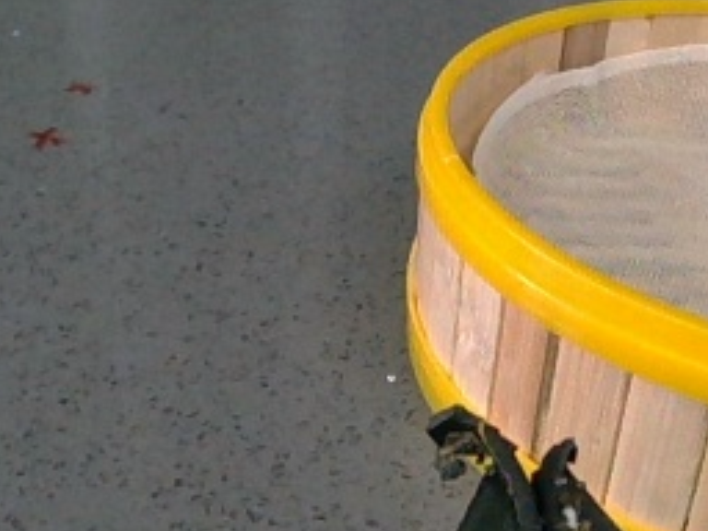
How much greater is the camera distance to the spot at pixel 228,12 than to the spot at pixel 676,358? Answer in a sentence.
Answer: The spot at pixel 228,12 is more remote from the camera than the spot at pixel 676,358 by 34.9 centimeters.
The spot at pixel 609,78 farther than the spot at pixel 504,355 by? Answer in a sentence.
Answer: Taking the spot at pixel 504,355 as the reference, the spot at pixel 609,78 is farther away by 12.1 centimeters.
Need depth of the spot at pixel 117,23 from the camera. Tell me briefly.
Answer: The spot at pixel 117,23 sits 52.6 centimeters from the camera.
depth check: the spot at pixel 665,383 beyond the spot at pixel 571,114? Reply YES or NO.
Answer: NO
